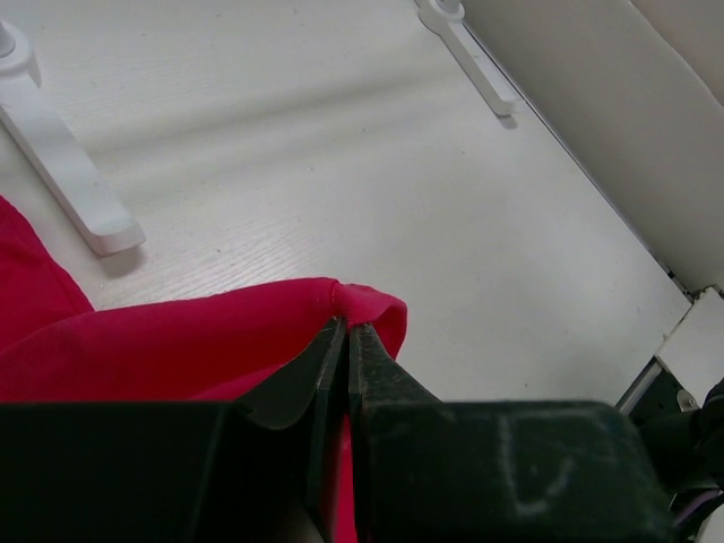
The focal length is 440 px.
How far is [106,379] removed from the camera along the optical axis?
0.219 metres

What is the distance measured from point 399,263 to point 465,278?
0.071 m

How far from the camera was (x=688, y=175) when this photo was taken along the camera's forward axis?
55.4cm

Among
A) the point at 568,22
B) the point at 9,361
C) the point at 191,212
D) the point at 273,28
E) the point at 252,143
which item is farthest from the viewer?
the point at 568,22

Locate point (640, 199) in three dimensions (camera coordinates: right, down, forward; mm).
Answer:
(381, -108, 606)

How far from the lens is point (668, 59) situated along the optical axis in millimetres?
526

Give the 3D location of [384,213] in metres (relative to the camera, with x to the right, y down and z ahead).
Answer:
(0.018, -0.062, 0.425)

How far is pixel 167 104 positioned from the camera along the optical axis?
38.2 centimetres

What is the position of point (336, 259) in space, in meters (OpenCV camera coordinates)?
(-0.025, -0.016, 0.382)

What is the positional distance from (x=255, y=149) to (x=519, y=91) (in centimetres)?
44.9

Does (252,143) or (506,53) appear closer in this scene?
(252,143)

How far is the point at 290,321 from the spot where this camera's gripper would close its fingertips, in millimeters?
32

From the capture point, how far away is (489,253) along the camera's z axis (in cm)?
45.8

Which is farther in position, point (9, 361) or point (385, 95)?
point (385, 95)

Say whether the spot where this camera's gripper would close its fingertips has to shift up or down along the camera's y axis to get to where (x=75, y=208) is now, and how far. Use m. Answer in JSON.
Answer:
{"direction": "up", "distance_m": 0.062}

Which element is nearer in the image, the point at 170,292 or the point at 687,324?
the point at 170,292

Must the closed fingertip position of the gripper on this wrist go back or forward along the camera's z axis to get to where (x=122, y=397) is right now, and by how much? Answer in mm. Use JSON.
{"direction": "forward", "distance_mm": 74}

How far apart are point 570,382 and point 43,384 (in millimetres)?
418

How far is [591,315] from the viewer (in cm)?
47.8

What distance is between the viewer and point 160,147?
1.186 feet

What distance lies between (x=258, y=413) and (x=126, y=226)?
0.907 feet

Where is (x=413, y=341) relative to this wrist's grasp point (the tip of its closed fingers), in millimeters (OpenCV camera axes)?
(47, 37, 227)

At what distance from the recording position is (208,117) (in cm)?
39.3

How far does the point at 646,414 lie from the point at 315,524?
47.3cm

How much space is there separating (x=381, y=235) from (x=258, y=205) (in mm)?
114

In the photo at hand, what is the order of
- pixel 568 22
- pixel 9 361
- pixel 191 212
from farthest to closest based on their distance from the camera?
pixel 568 22 → pixel 191 212 → pixel 9 361

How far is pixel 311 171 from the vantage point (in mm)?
413
